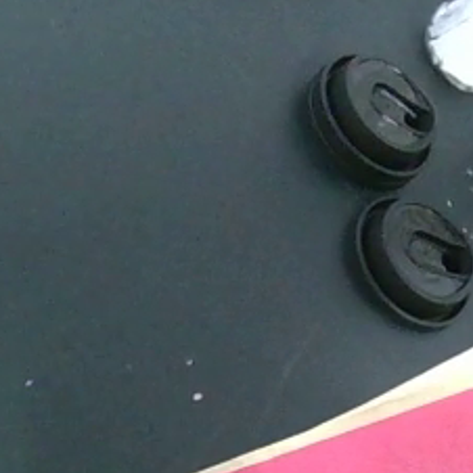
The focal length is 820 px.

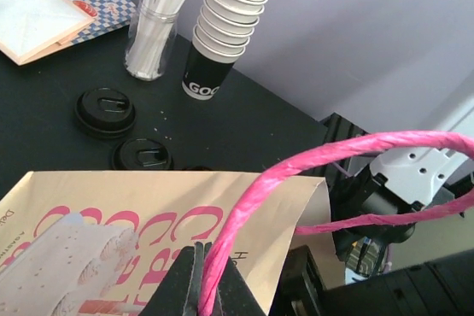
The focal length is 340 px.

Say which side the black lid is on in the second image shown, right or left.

left

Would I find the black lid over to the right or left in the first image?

right

